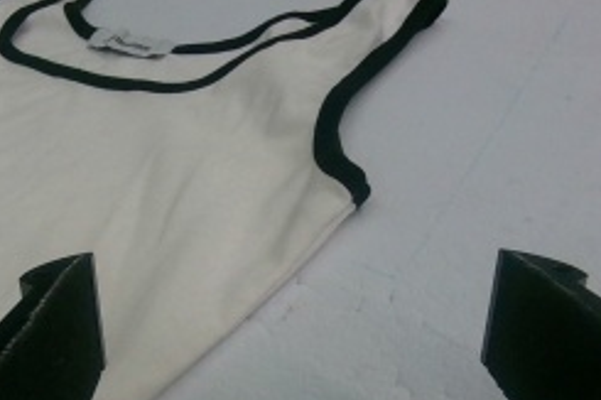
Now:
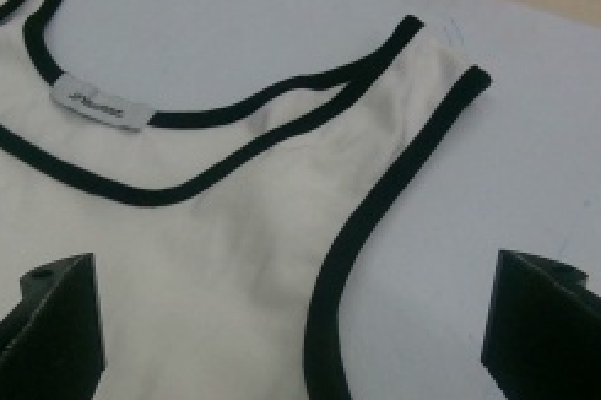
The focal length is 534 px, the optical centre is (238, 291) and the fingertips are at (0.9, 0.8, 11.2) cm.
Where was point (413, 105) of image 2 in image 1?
[387, 15]
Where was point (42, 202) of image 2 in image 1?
[86, 100]
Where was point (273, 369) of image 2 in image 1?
[288, 167]
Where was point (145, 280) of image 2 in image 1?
[177, 131]
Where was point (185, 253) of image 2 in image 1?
[208, 115]
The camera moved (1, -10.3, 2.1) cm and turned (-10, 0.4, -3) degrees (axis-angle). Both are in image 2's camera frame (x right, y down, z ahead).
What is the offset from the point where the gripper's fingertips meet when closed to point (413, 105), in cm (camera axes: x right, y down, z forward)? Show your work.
In image 1: (387, 15)
Lens distortion: small
Without the rotation = (387, 15) rotated by (10, -0.4, 3) degrees = (418, -106)
Shift in y = -106 - 105 = -211 px
Pixels from centre = -106 - 291 = -397 px
Depth = (focal length × move down - pixels from centre × move ahead) / shift = (534 × (-10.3) - (-397) × 2.1) / (-211) = (-5500.2 - (-833.7)) / (-211) = -4666.5 / (-211) = 22.1 cm
Right of the camera = (x - centre x) × depth / focal length = (413 - 238) × 22.1 / 534 = 7.2 cm
Down from the camera = (y - centre y) × depth / focal length = (105 - 291) × 22.1 / 534 = -7.7 cm
From the fingertips = (right, down, depth) - fingertips = (7.2, -7.7, 22.1) - (0.9, 0.8, 11.2) = (6.3, -8.5, 10.9) cm
Between the fingers? no
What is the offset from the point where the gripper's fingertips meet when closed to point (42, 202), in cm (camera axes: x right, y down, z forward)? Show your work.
In image 1: (86, 100)
Lens distortion: small
Without the rotation = (86, 100) rotated by (10, -0.4, 3) degrees = (82, -23)
Shift in y = -23 - 202 = -225 px
Pixels from centre = -23 - 291 = -314 px
Depth = (focal length × move down - pixels from centre × move ahead) / shift = (534 × (-10.3) - (-314) × 2.1) / (-225) = (-5500.2 - (-659.4)) / (-225) = -4840.8 / (-225) = 21.5 cm
Right of the camera = (x - centre x) × depth / focal length = (42 - 238) × 21.5 / 534 = -7.9 cm
Down from the camera = (y - centre y) × depth / focal length = (202 - 291) × 21.5 / 534 = -3.6 cm
From the fingertips = (right, down, depth) - fingertips = (-7.9, -3.6, 21.5) - (0.9, 0.8, 11.2) = (-8.8, -4.4, 10.3) cm
Between the fingers? no
